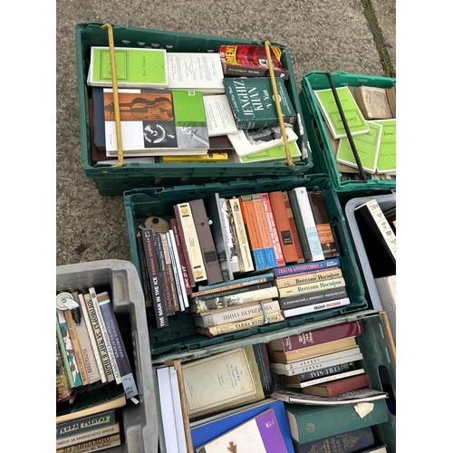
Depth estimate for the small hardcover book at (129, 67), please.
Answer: 1.168 metres.
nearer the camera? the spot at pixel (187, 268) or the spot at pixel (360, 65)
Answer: The spot at pixel (187, 268).
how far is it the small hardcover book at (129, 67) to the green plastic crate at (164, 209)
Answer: 0.361 metres.
